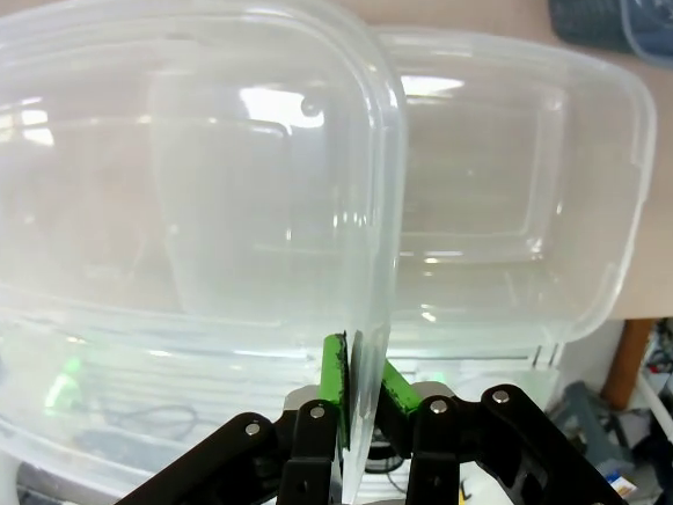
> So how far away from us is the spot at (586, 440) in this picture?
54.9 inches.
> Of the two, the spot at (602, 300) and the spot at (622, 367), which is closest to the camera?
The spot at (602, 300).
> Depth of the spot at (436, 188) from the viewer?
13.5 inches.
> For the spot at (465, 166) and the spot at (671, 436), whose distance to the camera is larger?
The spot at (671, 436).
> Can you tell how far the spot at (550, 100) is from the camera?
11.9 inches.
> How long would a straight line from the spot at (622, 367) to the spot at (550, 100) be?
66.0 inches.
> how far the spot at (586, 440) from the spot at (602, 300)
61.7 inches.
